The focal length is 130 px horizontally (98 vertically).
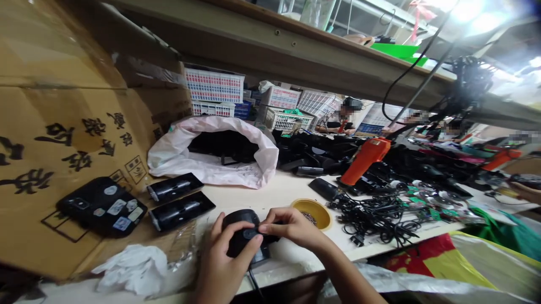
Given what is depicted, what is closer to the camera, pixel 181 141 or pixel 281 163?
pixel 181 141

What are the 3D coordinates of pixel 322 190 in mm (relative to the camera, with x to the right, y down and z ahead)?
(193, 194, 482)

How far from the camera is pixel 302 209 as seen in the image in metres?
0.39

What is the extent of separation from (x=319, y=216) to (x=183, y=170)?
0.44 metres

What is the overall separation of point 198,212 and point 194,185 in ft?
0.35

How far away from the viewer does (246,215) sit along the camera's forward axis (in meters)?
0.27

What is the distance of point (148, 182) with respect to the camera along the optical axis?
386 millimetres

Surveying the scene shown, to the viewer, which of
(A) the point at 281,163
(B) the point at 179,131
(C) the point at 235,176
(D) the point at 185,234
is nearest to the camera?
(D) the point at 185,234

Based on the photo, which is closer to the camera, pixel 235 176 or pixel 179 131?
pixel 179 131

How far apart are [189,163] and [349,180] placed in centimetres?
48.4

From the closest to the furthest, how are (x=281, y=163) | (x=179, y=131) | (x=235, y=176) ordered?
(x=179, y=131)
(x=235, y=176)
(x=281, y=163)

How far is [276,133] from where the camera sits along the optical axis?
3.275ft

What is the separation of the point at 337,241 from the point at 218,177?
400 mm

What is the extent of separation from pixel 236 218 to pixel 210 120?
0.34 m

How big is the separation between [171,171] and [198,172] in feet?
0.24

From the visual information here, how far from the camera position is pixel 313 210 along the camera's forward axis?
373 millimetres

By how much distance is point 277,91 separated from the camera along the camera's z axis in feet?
7.76

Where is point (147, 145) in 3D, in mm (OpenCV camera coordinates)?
(-349, -21, 382)

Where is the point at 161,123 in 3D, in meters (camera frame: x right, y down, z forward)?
(-0.368, -0.123, 0.455)

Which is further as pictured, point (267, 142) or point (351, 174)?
point (267, 142)

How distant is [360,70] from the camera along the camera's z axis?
0.33 meters

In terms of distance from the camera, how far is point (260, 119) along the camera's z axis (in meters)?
2.86

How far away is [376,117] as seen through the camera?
2440 millimetres
